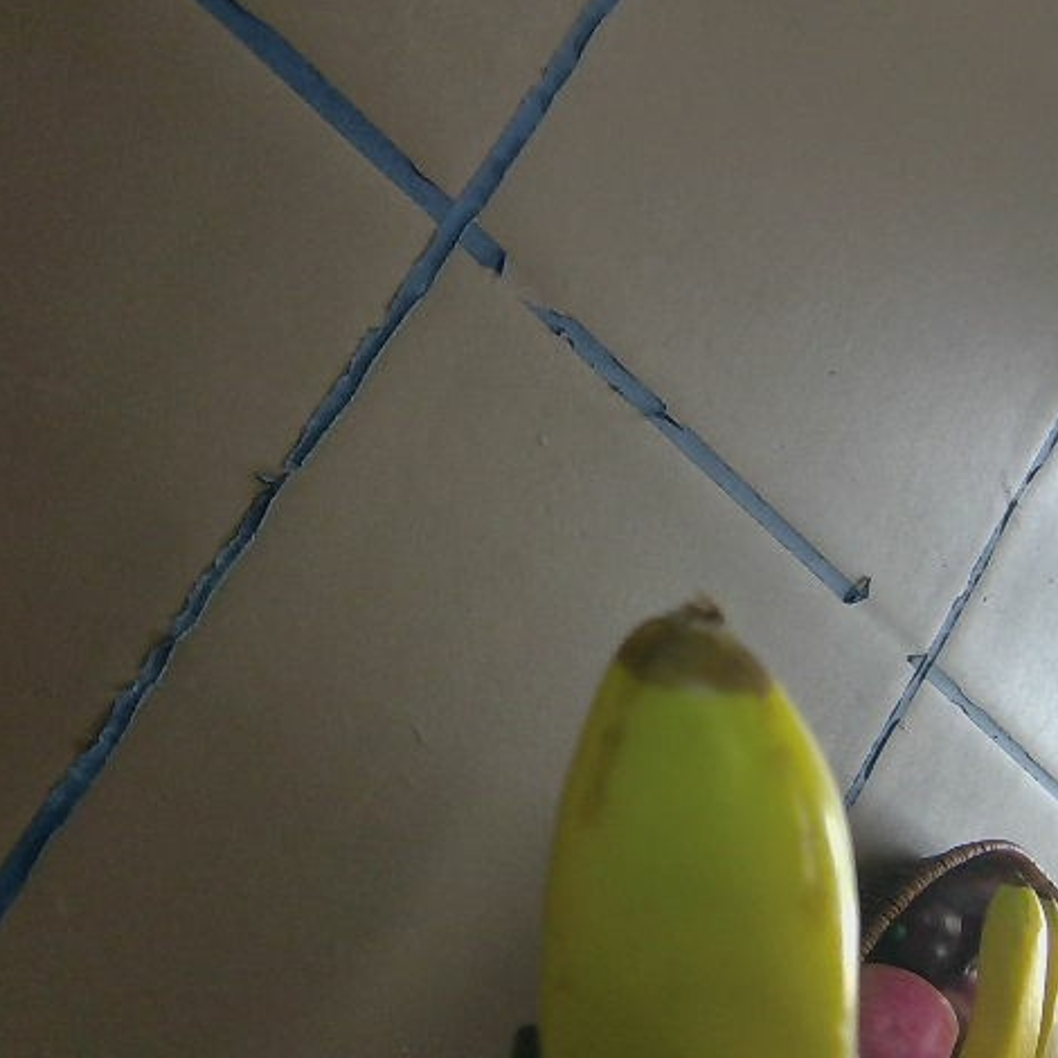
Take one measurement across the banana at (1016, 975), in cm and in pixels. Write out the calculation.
Actual span ≈ 3.3 cm
Endpoints: (980, 969), (1042, 980)
Apparent span = √((1042 - 980)² + (980 - 969)²) = 63 px
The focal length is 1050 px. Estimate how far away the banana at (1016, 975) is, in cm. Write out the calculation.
Distance = focal length × actual span / apparent span = 1050 × 3.3 / 63 = 55.0 cm
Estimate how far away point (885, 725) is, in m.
0.606
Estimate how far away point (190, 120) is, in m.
0.309
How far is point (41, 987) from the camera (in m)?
0.345
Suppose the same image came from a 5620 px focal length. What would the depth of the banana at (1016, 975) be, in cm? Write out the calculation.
Distance = focal length × actual span / apparent span = 5620 × 3.3 / 63 = 294.4 cm
